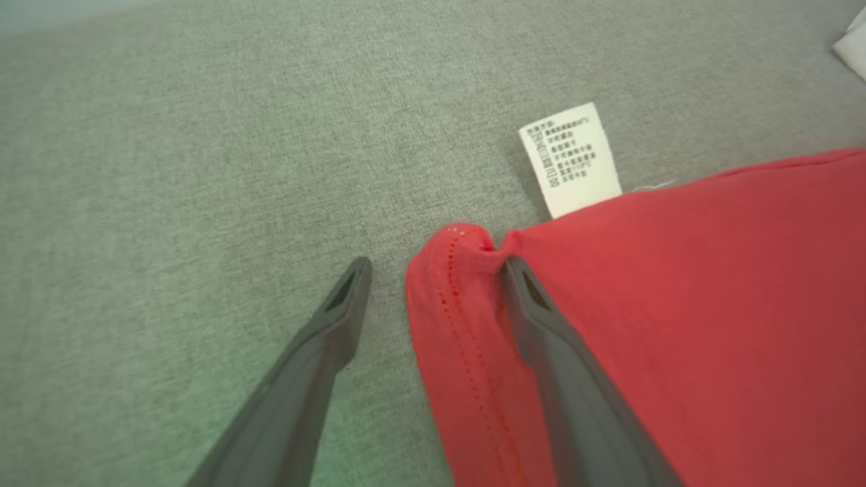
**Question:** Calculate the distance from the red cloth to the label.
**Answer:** 5.6 cm

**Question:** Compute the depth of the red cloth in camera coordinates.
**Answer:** 9.9 cm

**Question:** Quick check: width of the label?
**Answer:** 2.8 cm

